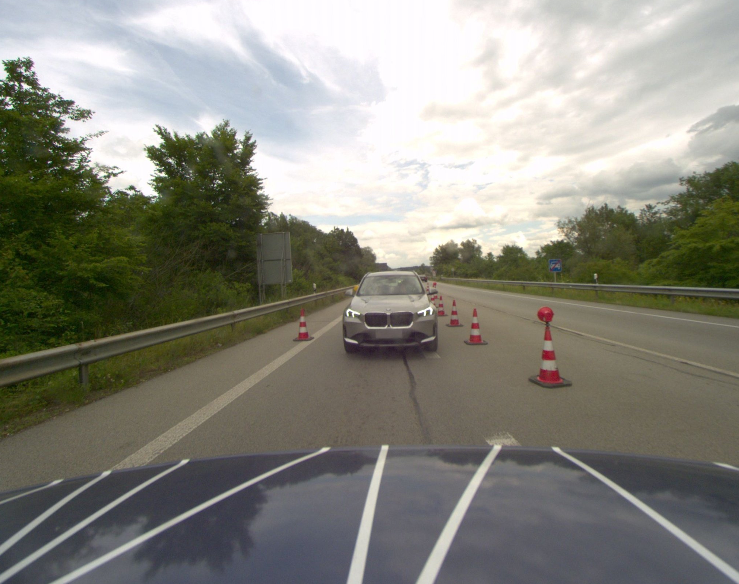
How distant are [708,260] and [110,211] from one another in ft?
71.9

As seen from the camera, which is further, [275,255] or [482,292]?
[482,292]

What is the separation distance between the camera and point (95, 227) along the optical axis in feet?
27.8

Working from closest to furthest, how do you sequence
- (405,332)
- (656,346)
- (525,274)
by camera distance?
1. (405,332)
2. (656,346)
3. (525,274)

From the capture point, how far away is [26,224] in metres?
6.86

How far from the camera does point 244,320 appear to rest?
927 centimetres

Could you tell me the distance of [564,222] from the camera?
1794 inches

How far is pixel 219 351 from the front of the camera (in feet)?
26.0

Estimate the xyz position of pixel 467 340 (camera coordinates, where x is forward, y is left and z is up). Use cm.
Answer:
(800, -241, -118)

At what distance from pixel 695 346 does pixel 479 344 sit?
4372 millimetres

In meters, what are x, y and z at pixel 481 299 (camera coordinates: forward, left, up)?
(19.67, -6.78, -0.42)

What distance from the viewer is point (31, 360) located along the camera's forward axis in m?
5.47

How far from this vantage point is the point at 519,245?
210 ft

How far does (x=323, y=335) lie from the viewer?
960 centimetres

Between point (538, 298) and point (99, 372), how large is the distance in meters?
19.4

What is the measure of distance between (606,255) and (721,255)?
31728mm

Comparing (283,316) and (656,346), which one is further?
(283,316)

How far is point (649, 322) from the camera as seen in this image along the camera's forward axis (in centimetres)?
948

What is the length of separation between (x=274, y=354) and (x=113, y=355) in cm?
290

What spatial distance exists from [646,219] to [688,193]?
26.9ft

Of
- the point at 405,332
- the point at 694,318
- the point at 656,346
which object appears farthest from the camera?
the point at 694,318

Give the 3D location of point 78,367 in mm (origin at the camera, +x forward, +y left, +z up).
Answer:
(4733, 3902, -1003)

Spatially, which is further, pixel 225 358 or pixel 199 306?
pixel 199 306
